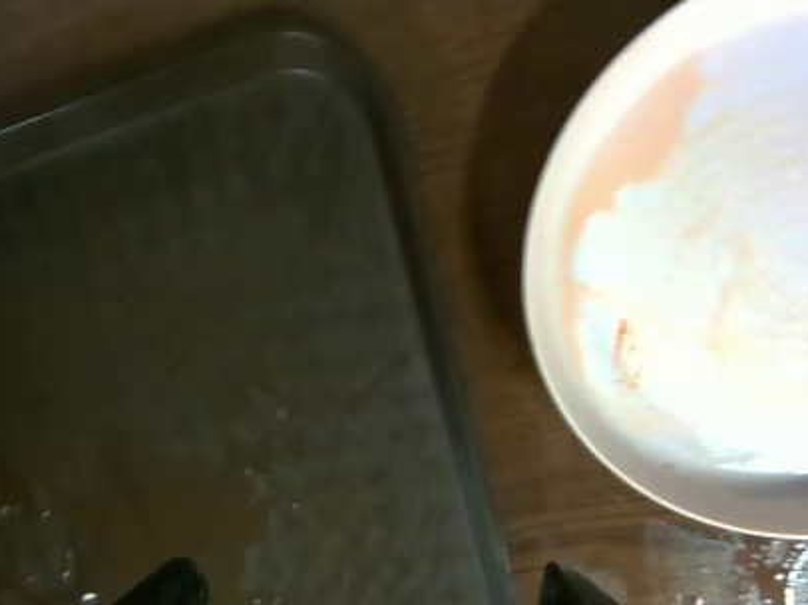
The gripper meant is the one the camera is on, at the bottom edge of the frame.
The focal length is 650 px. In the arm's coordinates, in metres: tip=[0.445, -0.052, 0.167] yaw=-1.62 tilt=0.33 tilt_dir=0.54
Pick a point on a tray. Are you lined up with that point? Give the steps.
Tray: at (96, 369)
Where the gripper would land: (449, 377)
Error right in the image ≈ -0.163 m
Error up in the image ≈ -0.004 m
Image right, in the arm's axes = (cos(yaw), sin(yaw)) = (cos(-1.62), sin(-1.62)) = (-0.049, -0.999)
Image up, in the arm's axes = (-sin(yaw), cos(yaw)) = (0.999, -0.049)
Move = error right × image right + error up × image up = -0.163 × (-0.049, -0.999) + (-0.004) × (0.999, -0.049) = (0.004, 0.163) m
Target = tip + move = (0.445, -0.052) + (0.004, 0.163) = (0.449, 0.111) m
Length of the move = √(0.004² + 0.163²) = 0.163 m
Lined up (within 0.02 m)? 0.163 ≥ 0.02, so no
